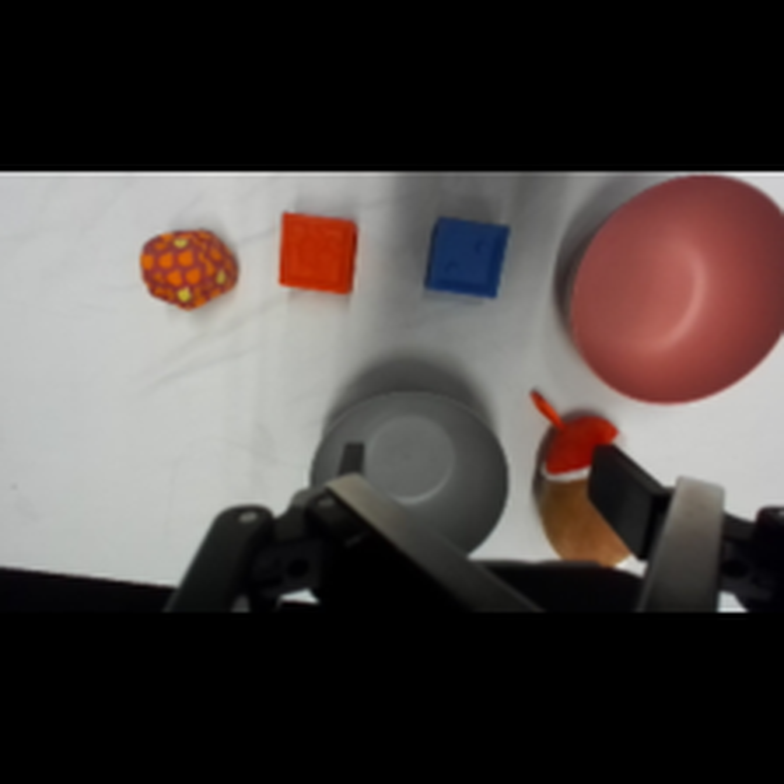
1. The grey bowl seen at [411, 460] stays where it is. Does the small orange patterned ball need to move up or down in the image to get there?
down
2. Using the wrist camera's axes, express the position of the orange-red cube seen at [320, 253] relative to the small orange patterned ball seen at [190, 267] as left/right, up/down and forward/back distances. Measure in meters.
right: 0.102 metres, up: 0.012 metres, forward: 0.001 metres
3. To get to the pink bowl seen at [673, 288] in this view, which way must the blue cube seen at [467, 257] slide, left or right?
right
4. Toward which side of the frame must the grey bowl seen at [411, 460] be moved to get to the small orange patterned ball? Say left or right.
left
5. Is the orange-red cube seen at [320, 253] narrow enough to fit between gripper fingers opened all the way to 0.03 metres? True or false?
false
